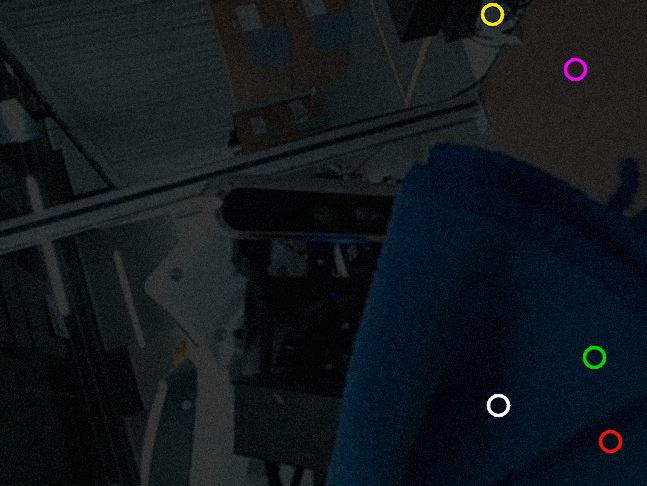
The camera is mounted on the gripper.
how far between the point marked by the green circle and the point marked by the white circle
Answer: 0.021m
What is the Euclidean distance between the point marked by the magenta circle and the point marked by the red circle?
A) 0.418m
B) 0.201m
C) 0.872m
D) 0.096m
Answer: C
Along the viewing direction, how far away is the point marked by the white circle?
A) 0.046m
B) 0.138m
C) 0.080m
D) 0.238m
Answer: B
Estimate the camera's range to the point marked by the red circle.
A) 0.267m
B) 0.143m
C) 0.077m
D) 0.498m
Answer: B
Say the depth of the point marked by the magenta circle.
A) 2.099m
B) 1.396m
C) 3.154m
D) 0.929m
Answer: D
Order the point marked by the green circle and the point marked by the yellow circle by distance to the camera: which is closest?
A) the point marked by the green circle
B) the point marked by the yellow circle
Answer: A
